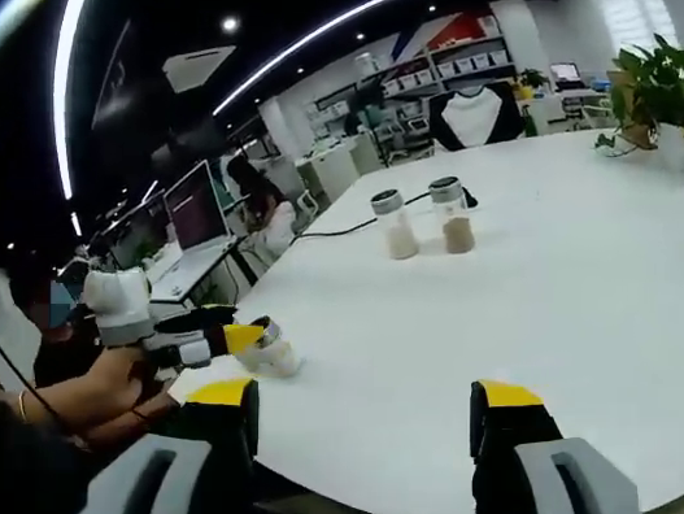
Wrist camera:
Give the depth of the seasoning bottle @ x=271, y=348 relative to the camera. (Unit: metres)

0.342

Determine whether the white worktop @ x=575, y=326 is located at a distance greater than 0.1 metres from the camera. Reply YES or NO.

YES

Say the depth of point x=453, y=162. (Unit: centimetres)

90.2

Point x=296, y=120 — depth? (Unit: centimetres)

569.1

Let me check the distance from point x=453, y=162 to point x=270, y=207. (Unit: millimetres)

1715

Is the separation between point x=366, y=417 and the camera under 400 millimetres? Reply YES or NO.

YES

